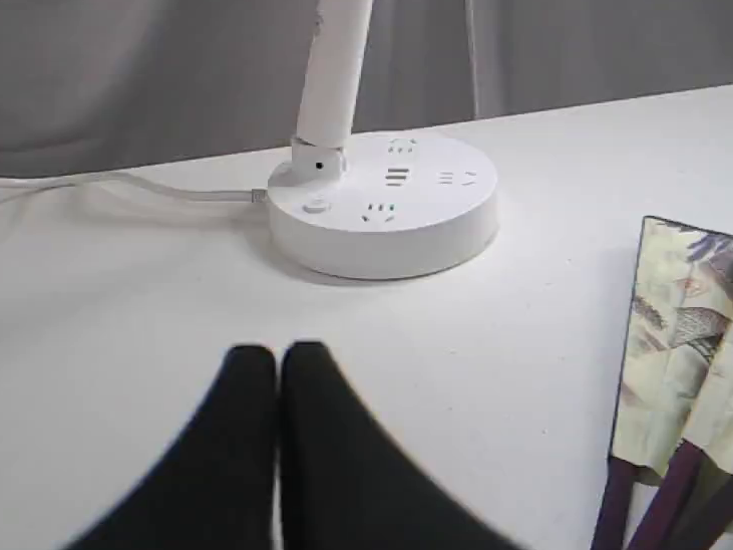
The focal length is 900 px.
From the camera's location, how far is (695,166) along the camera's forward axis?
622 millimetres

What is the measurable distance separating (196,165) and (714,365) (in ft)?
1.239

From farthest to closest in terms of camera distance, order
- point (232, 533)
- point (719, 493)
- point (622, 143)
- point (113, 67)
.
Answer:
point (113, 67) → point (622, 143) → point (719, 493) → point (232, 533)

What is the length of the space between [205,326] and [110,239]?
12.8cm

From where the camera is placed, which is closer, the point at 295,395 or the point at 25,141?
the point at 295,395

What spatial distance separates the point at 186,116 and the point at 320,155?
775mm

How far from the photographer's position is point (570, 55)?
4.334 feet

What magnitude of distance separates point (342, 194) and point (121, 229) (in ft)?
0.504

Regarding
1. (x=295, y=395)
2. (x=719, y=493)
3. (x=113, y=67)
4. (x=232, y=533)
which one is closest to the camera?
(x=232, y=533)

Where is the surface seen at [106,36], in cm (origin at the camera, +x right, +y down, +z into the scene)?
(-36.2, -33.2, 121.3)

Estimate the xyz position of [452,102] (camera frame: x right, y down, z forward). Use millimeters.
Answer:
(123, -245, 1292)

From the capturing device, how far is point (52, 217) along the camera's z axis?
613 mm

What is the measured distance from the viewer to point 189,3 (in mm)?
1207

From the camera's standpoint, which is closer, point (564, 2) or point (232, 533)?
point (232, 533)

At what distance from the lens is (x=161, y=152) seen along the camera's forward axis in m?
1.298

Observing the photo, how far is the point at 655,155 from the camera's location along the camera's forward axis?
639 mm

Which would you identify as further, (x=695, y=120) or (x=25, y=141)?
(x=25, y=141)

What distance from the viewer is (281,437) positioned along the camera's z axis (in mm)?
95

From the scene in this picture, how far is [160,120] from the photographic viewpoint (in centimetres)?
127.7

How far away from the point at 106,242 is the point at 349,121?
0.582 ft

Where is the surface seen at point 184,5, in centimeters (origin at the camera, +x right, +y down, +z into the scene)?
(-25.1, -37.2, 120.7)

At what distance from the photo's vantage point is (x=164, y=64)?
1.240 m

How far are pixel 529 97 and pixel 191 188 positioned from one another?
0.814m
